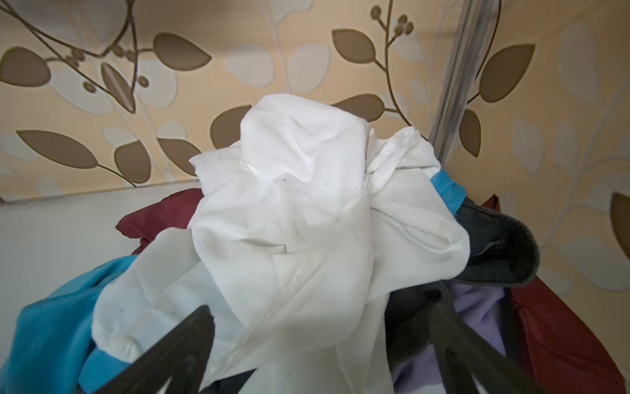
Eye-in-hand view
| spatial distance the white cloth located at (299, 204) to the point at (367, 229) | 62 mm. |
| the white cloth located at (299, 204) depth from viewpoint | 185 mm. |
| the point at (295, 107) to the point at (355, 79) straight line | 233 mm. |
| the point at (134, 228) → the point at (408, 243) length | 350 mm. |
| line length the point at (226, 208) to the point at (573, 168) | 390 mm. |
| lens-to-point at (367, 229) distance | 150 mm. |
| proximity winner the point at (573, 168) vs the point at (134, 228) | The point at (573, 168). |
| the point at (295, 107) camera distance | 220 mm. |
